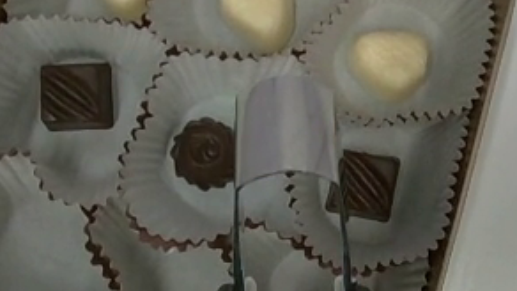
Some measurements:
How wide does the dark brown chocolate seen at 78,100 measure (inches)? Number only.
1.1
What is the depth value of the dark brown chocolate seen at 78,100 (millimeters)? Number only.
271
